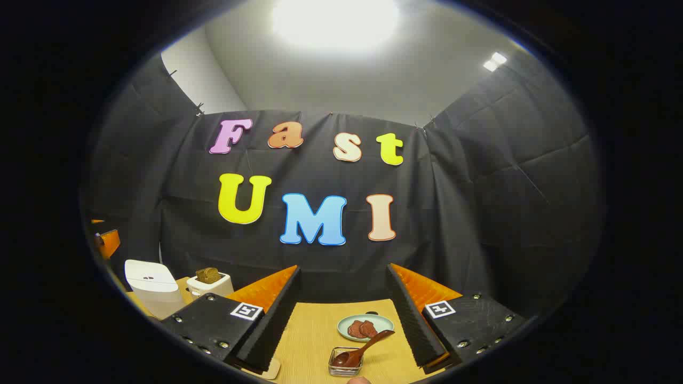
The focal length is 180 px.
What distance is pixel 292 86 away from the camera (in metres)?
2.232

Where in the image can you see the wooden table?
[309,336]

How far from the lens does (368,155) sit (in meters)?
1.129

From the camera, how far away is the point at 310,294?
78.4 centimetres

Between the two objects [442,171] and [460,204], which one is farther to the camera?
[442,171]

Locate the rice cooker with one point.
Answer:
[152,285]

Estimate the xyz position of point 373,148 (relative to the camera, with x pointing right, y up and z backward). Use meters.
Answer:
(0.230, 0.360, -1.157)

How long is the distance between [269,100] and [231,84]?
95.5 centimetres

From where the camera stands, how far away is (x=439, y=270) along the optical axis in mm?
776

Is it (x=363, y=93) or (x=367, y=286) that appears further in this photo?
(x=363, y=93)

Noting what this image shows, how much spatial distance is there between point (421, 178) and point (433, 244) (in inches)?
20.01

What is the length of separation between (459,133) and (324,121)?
0.981 metres

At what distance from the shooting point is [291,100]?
2.588 metres

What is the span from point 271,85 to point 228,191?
2.558 m

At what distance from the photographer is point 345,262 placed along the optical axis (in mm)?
872

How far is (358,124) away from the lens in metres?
1.216

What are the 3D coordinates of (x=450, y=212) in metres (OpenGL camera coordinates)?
(0.643, -0.122, -0.862)

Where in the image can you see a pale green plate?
(343, 326)

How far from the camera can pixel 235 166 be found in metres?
0.921

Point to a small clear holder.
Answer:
(346,364)

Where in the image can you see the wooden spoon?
(364, 348)
